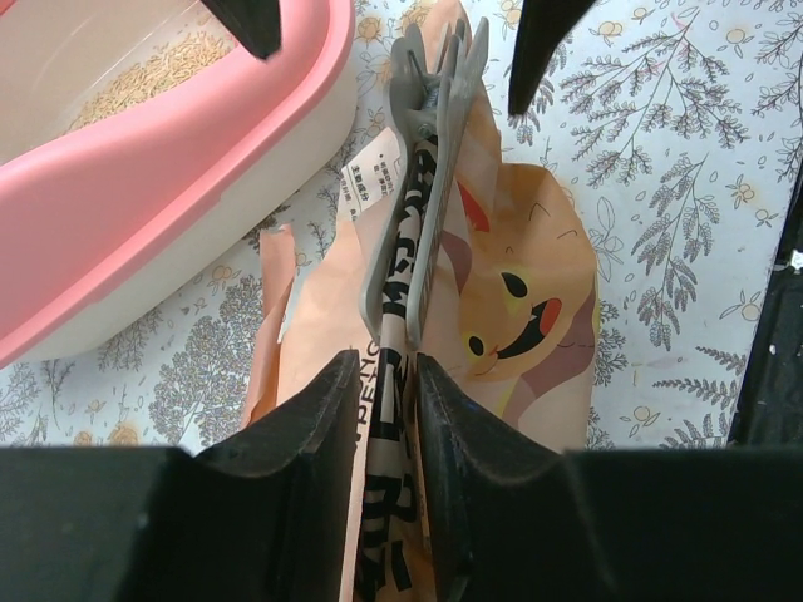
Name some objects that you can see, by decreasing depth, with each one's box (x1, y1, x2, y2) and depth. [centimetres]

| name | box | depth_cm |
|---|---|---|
| pink and white container | [0, 0, 356, 367] | 26.2 |
| gray plastic clip | [360, 18, 488, 350] | 16.0 |

